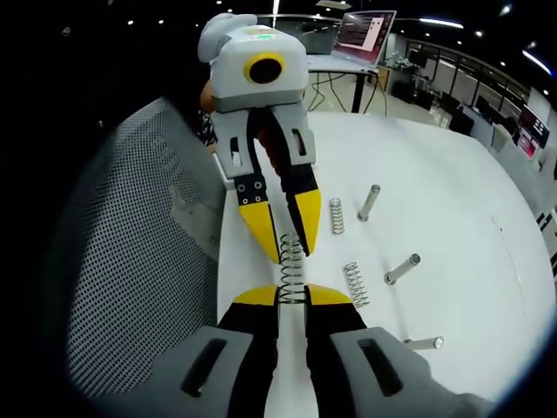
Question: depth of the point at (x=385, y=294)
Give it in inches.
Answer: The camera is 6.6 inches from the point at (x=385, y=294).

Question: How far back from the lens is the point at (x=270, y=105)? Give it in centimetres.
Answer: 13.8 centimetres, roughly.

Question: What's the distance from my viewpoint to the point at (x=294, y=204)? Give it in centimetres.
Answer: I'd say 13.6 centimetres.

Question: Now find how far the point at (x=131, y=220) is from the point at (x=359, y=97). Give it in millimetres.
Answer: They're about 884 millimetres apart.

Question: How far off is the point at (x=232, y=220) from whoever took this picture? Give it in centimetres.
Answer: Around 24.5 centimetres.

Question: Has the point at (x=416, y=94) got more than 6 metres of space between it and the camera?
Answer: nope

